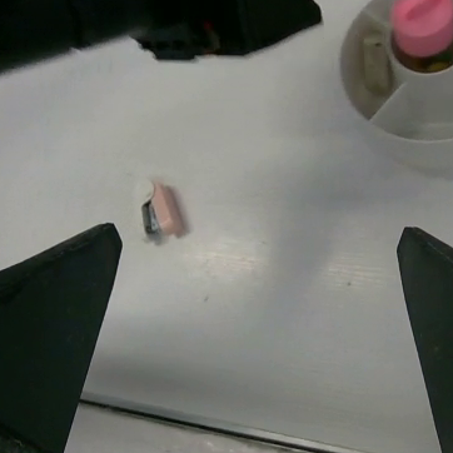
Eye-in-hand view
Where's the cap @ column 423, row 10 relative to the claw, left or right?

right

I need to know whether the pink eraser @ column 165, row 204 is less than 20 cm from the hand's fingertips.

no

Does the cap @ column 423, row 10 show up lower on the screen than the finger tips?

no

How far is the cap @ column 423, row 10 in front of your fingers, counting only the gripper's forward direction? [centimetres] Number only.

21.1

